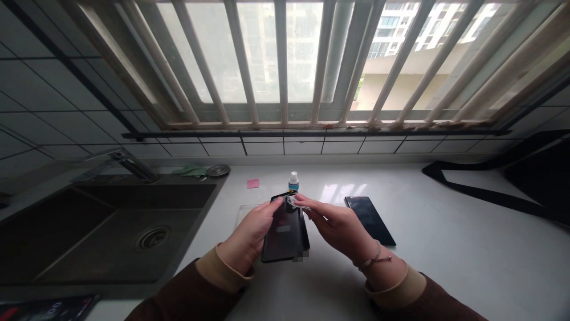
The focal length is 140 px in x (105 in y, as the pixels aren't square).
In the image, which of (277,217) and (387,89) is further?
(387,89)

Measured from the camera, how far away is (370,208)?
39.7 centimetres

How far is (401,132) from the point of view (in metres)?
0.511

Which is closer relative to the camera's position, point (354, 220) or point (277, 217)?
point (354, 220)

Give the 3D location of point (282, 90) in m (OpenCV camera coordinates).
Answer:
(-0.018, -0.270, 0.410)

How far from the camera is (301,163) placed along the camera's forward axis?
0.629m

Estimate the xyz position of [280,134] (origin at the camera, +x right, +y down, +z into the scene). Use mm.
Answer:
(-30, -127, 511)

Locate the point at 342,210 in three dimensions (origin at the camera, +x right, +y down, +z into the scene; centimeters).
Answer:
(9.3, 11.6, 25.1)

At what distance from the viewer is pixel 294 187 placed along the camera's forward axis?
17.87 inches

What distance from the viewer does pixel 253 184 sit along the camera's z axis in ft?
1.631

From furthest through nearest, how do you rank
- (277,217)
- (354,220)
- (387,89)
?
1. (387,89)
2. (277,217)
3. (354,220)

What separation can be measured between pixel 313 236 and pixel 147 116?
2.152 ft

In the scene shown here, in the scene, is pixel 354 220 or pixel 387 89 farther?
pixel 387 89

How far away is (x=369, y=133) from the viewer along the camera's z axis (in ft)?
1.675

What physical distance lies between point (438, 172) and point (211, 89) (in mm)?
828

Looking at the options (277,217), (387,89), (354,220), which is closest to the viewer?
(354,220)

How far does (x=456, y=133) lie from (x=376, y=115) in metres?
0.324

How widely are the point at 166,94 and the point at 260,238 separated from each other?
0.629 meters

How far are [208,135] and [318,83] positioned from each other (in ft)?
1.359

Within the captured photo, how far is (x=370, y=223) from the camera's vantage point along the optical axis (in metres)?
0.361

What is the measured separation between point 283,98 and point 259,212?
16.25 inches

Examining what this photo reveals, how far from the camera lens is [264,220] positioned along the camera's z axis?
0.854ft

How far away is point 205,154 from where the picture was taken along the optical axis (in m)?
0.566
